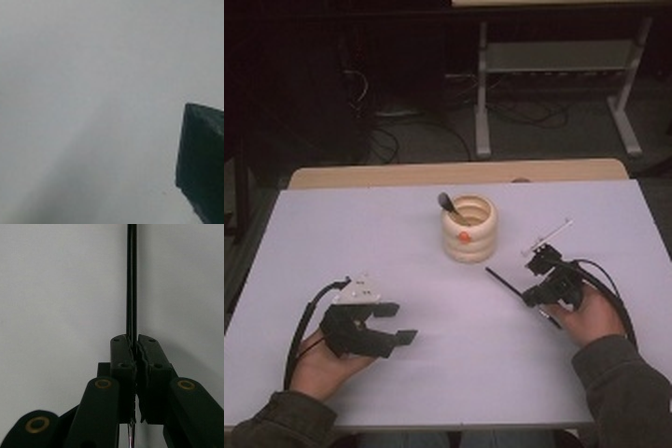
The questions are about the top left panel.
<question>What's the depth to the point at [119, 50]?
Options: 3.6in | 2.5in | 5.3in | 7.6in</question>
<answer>7.6in</answer>
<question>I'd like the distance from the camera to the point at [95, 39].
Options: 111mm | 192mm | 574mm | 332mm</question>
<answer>192mm</answer>
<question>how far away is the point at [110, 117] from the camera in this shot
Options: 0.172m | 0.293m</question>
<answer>0.172m</answer>
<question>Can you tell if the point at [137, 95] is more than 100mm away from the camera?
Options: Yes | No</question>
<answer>Yes</answer>
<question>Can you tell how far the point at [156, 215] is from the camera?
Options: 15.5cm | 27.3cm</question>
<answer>15.5cm</answer>
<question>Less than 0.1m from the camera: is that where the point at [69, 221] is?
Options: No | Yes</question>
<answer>No</answer>
